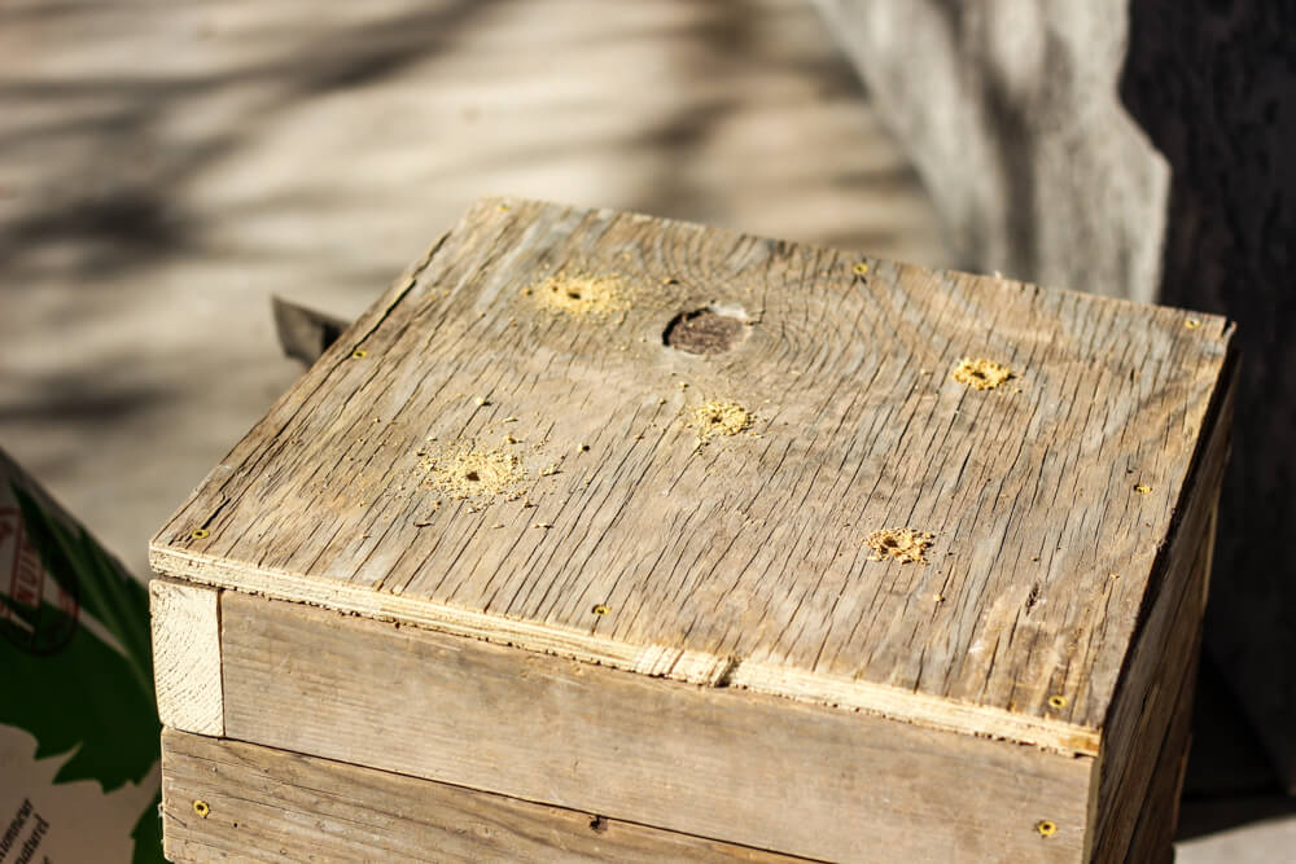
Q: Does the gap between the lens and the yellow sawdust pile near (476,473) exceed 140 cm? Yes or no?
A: no
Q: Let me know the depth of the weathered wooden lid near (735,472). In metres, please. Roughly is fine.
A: around 0.93 m
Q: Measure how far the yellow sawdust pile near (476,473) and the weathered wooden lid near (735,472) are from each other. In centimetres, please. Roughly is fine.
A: around 11 cm
